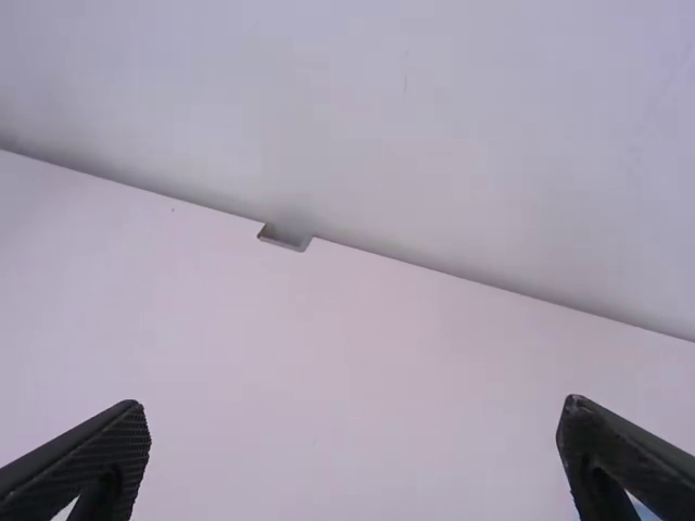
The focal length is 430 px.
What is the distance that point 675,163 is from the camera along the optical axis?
0.363 meters

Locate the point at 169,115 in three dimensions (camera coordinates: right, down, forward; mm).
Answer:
(-215, -180, 508)

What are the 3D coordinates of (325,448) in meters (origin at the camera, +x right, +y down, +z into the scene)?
(-0.020, 0.154, 0.357)

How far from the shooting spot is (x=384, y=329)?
44.7 centimetres

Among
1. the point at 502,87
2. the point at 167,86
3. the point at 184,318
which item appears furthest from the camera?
the point at 167,86

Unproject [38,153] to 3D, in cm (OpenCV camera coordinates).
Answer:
(-47.0, -17.0, 63.8)

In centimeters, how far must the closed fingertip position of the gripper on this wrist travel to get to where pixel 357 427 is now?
29.7

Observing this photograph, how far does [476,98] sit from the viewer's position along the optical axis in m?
0.381

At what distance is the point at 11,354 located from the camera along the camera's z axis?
1.300 ft

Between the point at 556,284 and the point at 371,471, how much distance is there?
30.5 cm

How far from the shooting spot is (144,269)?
0.480 metres

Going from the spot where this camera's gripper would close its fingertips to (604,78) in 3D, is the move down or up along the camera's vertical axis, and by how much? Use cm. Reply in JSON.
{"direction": "up", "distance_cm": 18.5}

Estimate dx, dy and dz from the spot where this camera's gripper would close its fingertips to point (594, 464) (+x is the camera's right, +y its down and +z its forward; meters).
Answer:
(0.046, 0.003, -0.014)

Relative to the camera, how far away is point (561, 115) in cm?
36.7

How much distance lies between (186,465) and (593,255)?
0.443 metres

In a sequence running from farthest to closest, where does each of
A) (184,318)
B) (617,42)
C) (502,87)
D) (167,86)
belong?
(167,86) > (184,318) > (502,87) > (617,42)

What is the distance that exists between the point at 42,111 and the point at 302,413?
0.542 meters

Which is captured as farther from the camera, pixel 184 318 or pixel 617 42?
pixel 184 318

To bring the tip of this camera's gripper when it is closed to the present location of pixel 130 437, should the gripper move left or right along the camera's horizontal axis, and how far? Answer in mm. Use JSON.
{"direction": "left", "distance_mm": 46}

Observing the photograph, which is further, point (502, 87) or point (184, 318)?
point (184, 318)

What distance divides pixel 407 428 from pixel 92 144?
556 millimetres

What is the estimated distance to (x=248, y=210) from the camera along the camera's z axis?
57.5cm

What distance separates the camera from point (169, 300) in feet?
1.488

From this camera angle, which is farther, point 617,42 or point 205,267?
point 205,267

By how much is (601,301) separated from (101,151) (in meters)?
0.676

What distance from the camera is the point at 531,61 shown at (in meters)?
0.347

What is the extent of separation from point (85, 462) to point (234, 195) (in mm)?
519
